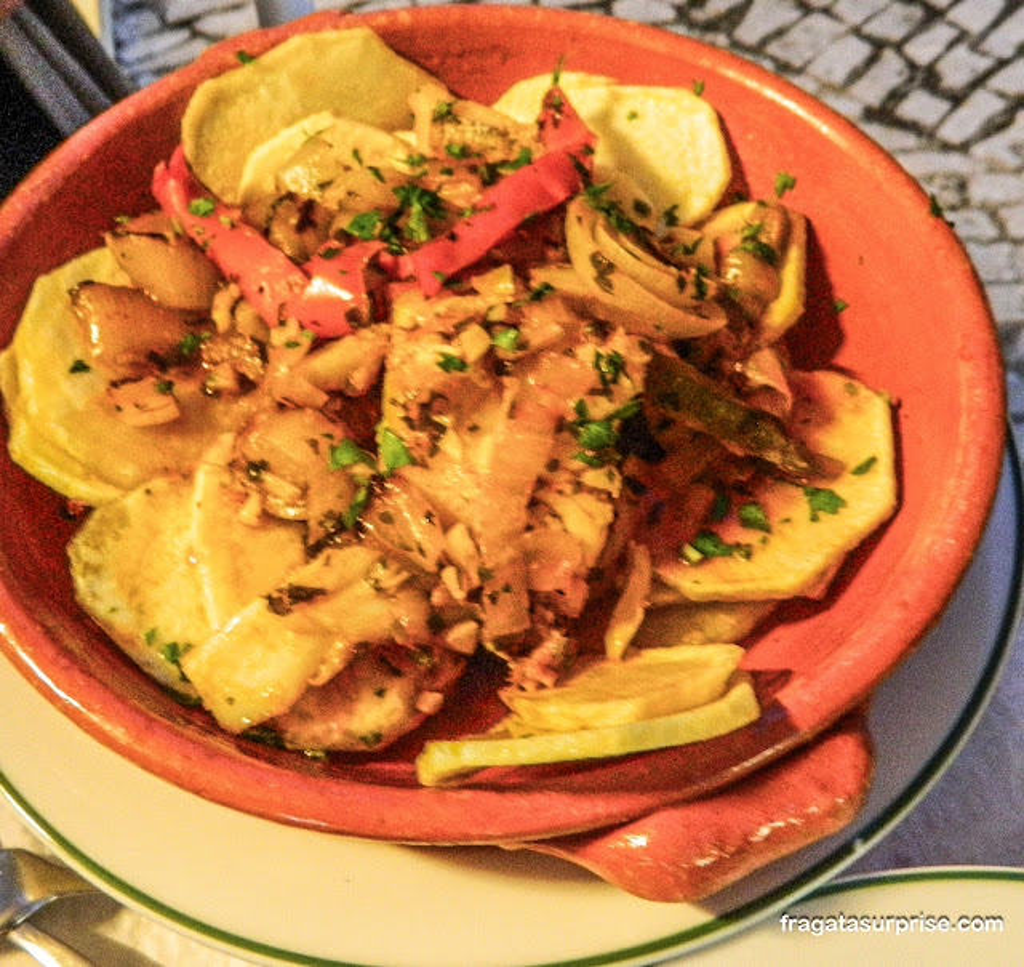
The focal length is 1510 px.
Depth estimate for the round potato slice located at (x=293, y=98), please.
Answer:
13.1 in
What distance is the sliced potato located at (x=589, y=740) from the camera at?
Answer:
9.9 in
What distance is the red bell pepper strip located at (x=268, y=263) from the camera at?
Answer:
12.0 in
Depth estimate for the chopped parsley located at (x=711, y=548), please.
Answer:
11.4 in
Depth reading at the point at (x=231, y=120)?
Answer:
13.0 in
